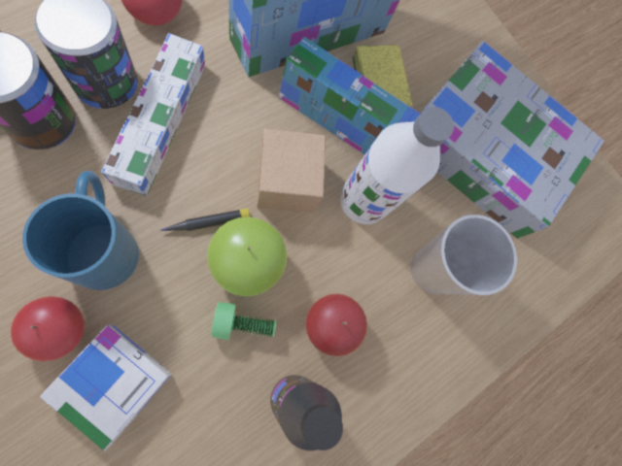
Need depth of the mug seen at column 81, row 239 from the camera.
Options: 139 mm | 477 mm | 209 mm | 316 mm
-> 477 mm
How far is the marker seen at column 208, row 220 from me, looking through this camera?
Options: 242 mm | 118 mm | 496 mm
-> 496 mm
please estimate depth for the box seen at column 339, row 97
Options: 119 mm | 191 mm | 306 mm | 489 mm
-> 489 mm
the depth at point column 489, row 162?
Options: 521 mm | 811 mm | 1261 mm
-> 521 mm
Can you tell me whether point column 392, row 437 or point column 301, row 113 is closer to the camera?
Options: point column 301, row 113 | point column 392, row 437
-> point column 392, row 437
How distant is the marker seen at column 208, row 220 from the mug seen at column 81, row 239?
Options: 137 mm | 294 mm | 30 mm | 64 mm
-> 137 mm
